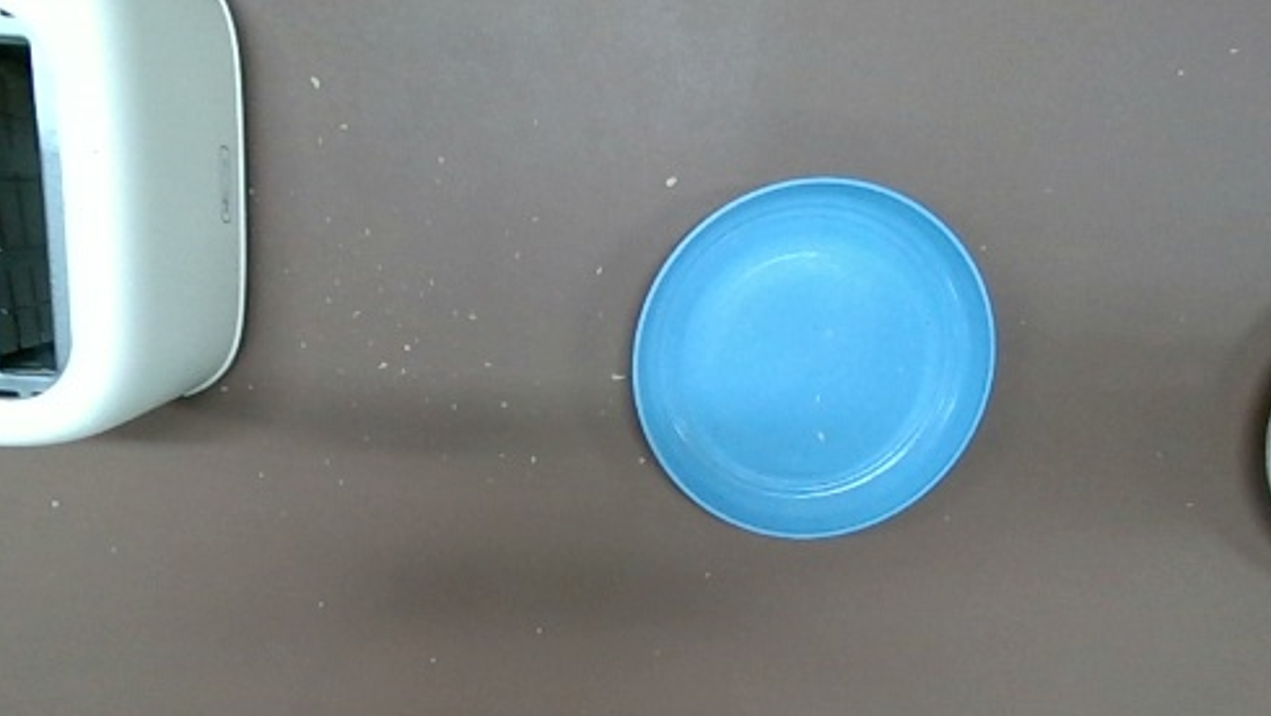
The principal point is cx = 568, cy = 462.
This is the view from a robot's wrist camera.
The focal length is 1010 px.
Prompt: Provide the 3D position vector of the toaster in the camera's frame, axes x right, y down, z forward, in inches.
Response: -7.4, -6.2, 14.8

